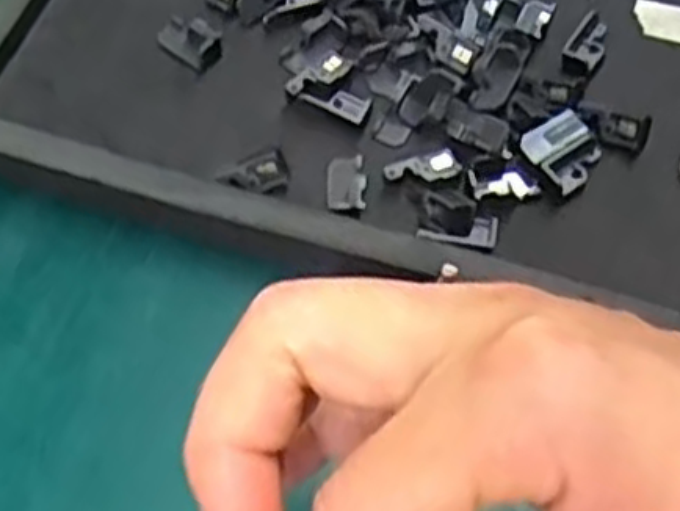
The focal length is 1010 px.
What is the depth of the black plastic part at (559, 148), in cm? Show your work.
Opposite edges: (533, 127), (583, 186)
Real span ~ 2.3 cm
Span in pixels = sqrt((583 - 533)**2 + (186 - 127)**2) = 77 px
Distance = focal length * real span / span in pixels = 1010 * 2.3 / 77 = 30.2 cm
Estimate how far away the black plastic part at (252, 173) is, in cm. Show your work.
Opposite edges: (217, 181), (285, 158)
Real span ~ 2.1 cm
Span in pixels = sqrt((285 - 217)**2 + (181 - 158)**2) = 72 px
Distance = focal length * real span / span in pixels = 1010 * 2.1 / 72 = 29.5 cm
